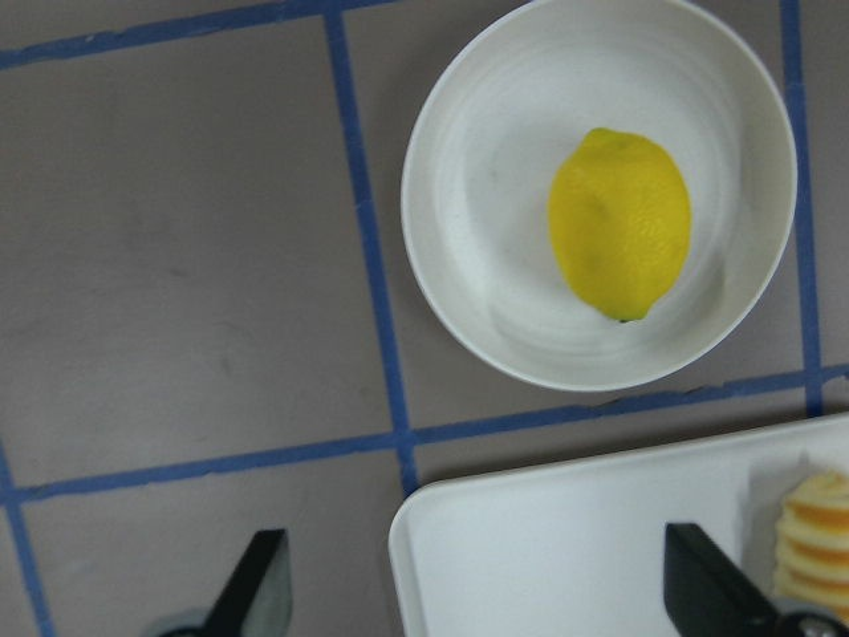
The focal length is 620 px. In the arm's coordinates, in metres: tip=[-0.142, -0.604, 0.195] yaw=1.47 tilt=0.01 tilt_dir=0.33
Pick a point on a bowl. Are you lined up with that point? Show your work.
Bowl: at (655, 69)
Going straight down, the gripper lands at: (448, 381)
Error right in the image ≈ 0.108 m
Error up in the image ≈ 0.165 m
Image right, in the arm's axes = (cos(yaw), sin(yaw)) = (cos(1.47), sin(1.47)) = (0.101, 0.995)
Image up, in the arm's axes = (-sin(yaw), cos(yaw)) = (-0.995, 0.101)
Move = error right × image right + error up × image up = 0.108 × (0.101, 0.995) + 0.165 × (-0.995, 0.101) = (-0.153, 0.124) m
New position = tip + move = (-0.142, -0.604) + (-0.153, 0.124) = (-0.295, -0.480) m
Length of the move = √((-0.153)² + 0.124²) = 0.197 m
Lined up (within 0.02 m)? 0.197 ≥ 0.02, so no
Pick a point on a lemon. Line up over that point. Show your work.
Lemon: at (617, 199)
Going straight down, the gripper lands at: (448, 381)
Error right in the image ≈ 0.074 m
Error up in the image ≈ 0.096 m
Image right, in the arm's axes = (cos(yaw), sin(yaw)) = (cos(1.47), sin(1.47)) = (0.101, 0.995)
Image up, in the arm's axes = (-sin(yaw), cos(yaw)) = (-0.995, 0.101)
Move = error right × image right + error up × image up = 0.074 × (0.101, 0.995) + 0.096 × (-0.995, 0.101) = (-0.088, 0.083) m
New position = tip + move = (-0.142, -0.604) + (-0.088, 0.083) = (-0.230, -0.521) m
Length of the move = √((-0.088)² + 0.083²) = 0.121 m
Lined up before moving (within 0.02 m)? 0.121 ≥ 0.02, so no
